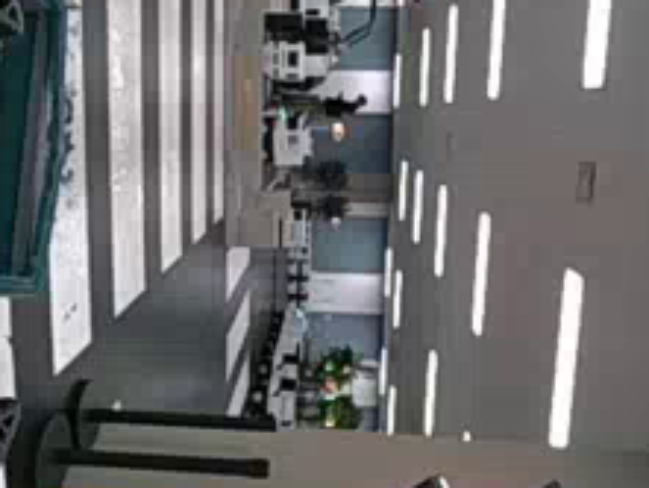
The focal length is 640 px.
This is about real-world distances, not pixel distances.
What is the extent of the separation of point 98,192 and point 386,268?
11073 mm

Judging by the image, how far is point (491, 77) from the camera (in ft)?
21.043

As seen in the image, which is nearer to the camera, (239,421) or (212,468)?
(212,468)

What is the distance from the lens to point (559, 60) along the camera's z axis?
4644 millimetres

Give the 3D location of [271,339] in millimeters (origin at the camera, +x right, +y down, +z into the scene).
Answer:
(-986, 1723, 11608)

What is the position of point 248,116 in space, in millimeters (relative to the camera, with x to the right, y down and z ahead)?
(-877, -1455, 7142)

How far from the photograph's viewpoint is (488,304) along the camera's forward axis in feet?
20.781

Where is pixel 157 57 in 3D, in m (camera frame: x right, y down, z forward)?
(-1.031, -1.149, 3.790)

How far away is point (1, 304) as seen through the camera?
2.050 m

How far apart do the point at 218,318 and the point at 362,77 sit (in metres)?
7.999

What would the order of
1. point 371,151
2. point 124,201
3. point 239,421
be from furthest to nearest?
point 371,151 > point 124,201 > point 239,421

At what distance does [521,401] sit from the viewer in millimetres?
5315

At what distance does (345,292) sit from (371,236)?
1332 mm

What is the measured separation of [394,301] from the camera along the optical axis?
41.986 feet

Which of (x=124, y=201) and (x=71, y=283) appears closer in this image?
(x=71, y=283)

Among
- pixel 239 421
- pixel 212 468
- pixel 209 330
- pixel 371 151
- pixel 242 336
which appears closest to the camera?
pixel 212 468

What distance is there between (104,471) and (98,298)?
31.44 inches

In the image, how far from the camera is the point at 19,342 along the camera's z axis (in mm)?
2200

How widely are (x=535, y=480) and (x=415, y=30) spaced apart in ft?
31.639

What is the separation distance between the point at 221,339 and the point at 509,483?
14.287 ft

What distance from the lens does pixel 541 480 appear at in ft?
9.492

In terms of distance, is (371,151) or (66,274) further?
(371,151)

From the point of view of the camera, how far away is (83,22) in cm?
263.2
